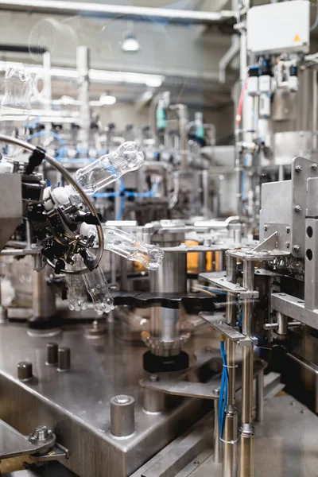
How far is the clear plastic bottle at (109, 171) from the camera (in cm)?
115.2
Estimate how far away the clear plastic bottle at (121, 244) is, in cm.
112.5
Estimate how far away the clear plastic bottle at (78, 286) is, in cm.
122.9
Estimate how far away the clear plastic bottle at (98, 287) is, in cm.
116.3
